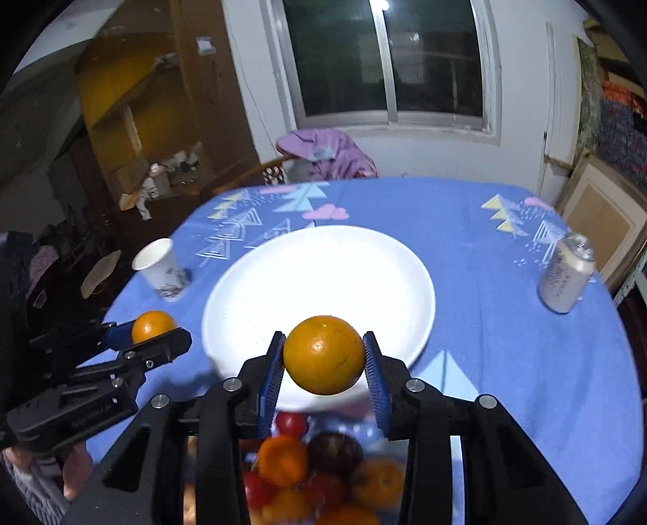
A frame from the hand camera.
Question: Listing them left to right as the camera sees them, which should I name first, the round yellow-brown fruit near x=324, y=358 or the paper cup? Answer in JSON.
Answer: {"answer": "the paper cup"}

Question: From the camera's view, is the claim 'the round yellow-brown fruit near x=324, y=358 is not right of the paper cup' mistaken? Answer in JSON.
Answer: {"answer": "yes"}

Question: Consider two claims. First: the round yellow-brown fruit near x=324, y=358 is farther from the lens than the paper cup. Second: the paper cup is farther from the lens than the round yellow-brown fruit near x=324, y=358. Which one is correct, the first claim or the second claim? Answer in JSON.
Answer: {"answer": "the second claim"}

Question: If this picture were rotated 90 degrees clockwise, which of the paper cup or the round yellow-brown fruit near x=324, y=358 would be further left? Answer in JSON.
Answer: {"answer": "the round yellow-brown fruit"}

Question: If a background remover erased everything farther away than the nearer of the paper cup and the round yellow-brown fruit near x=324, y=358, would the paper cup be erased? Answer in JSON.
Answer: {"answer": "yes"}

